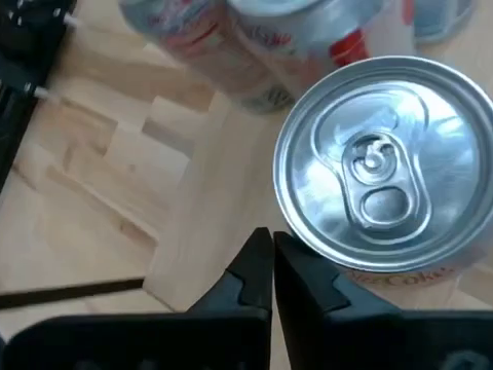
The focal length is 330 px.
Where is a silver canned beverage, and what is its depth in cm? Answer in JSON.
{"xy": [397, 183], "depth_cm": 8.2}
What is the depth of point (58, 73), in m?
0.459
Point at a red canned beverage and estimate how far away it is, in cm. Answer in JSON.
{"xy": [308, 36], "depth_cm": 10.9}
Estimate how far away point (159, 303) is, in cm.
25.9
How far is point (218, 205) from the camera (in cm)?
24.8
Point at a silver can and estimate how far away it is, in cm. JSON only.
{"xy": [443, 15], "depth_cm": 17.0}
